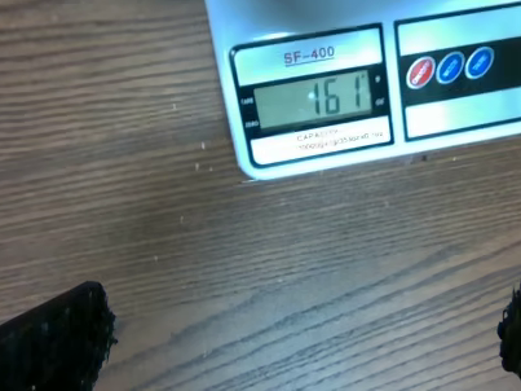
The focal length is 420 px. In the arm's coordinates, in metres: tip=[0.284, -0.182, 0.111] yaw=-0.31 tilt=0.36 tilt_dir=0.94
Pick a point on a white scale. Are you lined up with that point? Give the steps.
White scale: pixel (469, 106)
Where the gripper would land: (287, 197)
Gap right in the image ≈ 0.086 m
Gap up in the image ≈ 0.046 m
Image right, in the arm's axes = (cos(yaw), sin(yaw)) = (cos(-0.31), sin(-0.31)) = (0.952, -0.305)
Image up, in the arm's axes = (-sin(yaw), cos(yaw)) = (0.305, 0.952)
Move = gap right · image right + gap up · image up = 0.086 · (0.952, -0.305) + 0.046 · (0.305, 0.952) = (0.096, 0.018) m
Target = tip + move = (0.284, -0.182) + (0.096, 0.018) = (0.380, -0.164) m
Distance to move = √(0.096² + 0.018²) = 0.098 m
Lined up (within 0.02 m)? 0.098 ≥ 0.02, so no
